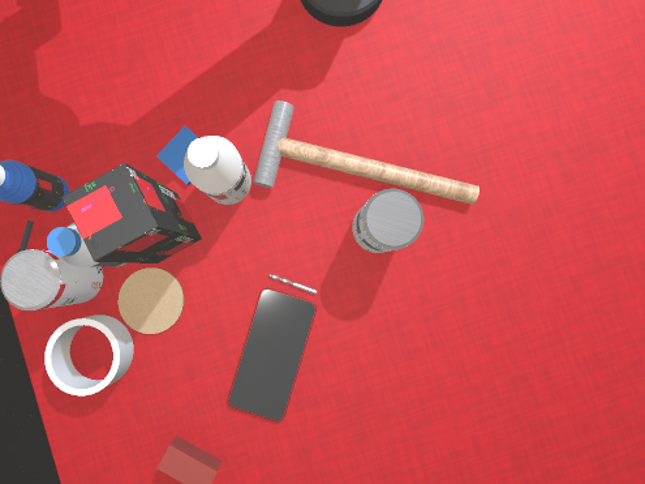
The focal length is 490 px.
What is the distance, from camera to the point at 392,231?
532mm

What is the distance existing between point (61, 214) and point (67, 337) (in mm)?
161

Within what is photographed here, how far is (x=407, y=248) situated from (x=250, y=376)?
0.855ft

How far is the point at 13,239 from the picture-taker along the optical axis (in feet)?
2.09

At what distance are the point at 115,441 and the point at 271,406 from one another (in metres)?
0.21

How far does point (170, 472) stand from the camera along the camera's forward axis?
596 millimetres

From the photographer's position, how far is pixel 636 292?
2.173ft

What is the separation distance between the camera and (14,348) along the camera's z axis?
150.5 centimetres

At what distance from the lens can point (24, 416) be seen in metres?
1.50

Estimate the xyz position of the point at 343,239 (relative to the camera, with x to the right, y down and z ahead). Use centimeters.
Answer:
(2.7, -0.4, 65.2)

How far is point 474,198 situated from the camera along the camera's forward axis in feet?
2.09

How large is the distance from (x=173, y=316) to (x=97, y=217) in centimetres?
22.3

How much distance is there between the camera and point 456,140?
0.67 metres

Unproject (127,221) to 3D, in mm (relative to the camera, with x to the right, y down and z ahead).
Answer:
(-181, -19, 448)

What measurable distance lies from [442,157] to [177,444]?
0.50 metres

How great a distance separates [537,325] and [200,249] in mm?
448

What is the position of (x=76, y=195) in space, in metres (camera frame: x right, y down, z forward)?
(-0.229, -0.044, 0.448)

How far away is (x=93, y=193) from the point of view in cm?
44.8
